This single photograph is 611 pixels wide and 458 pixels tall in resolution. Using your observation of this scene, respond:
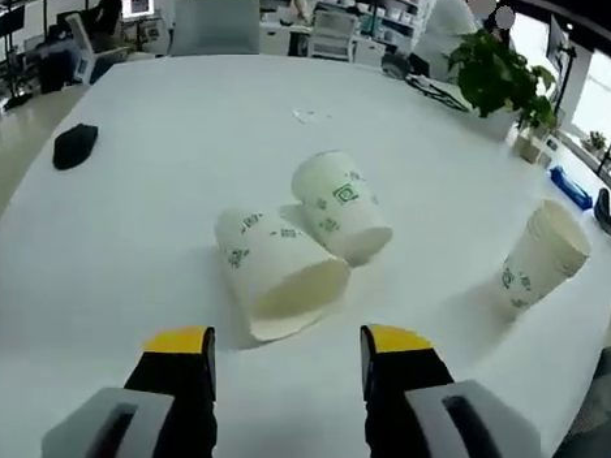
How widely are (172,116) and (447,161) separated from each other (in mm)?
493

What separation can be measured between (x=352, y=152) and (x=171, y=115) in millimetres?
312

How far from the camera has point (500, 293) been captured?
0.807 ft

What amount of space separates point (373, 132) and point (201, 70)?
49.8 cm

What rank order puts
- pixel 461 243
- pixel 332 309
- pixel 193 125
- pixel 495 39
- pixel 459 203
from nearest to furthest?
pixel 332 309
pixel 461 243
pixel 459 203
pixel 193 125
pixel 495 39

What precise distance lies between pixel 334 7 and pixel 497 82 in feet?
14.803

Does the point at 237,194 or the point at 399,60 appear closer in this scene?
the point at 237,194

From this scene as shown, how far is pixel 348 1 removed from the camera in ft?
11.488

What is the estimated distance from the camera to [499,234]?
320 mm

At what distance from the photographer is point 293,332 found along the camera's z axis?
0.192 m

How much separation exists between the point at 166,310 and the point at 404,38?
5954mm

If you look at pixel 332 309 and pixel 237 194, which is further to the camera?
pixel 237 194

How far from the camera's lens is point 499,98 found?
56.5 cm

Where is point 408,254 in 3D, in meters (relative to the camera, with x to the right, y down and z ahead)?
(0.105, 0.027, 0.268)

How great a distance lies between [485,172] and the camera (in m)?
0.454

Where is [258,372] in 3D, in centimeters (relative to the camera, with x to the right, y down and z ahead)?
(-3.0, 9.9, 16.7)

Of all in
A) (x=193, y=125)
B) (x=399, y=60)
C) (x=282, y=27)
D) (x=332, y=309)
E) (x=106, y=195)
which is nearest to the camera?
(x=332, y=309)

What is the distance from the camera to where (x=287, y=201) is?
0.295 meters

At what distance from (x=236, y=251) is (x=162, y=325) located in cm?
8.6

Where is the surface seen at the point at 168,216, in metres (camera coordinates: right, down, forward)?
(-0.134, -0.010, 0.248)

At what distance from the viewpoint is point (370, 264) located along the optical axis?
0.251m

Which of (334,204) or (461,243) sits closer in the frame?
(334,204)

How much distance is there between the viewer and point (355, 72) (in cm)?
84.4
